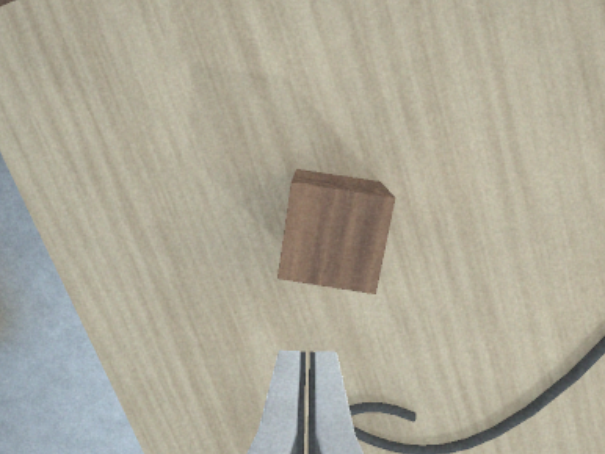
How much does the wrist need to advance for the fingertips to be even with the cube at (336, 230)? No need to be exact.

10 centimeters

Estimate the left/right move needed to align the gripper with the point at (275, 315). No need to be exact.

Left by 2 centimeters

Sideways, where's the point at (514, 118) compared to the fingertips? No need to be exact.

Right by 12 centimeters

